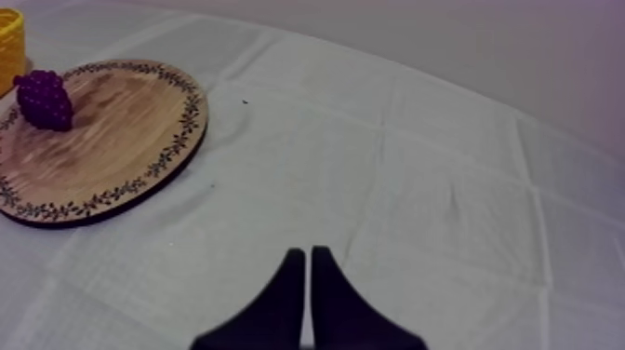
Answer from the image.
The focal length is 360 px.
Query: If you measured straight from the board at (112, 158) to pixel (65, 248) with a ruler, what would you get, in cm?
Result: Straight line: 10.5 cm.
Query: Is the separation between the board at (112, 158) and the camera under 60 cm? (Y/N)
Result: Y
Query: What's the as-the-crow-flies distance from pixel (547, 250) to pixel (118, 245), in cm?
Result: It's about 44.4 cm.
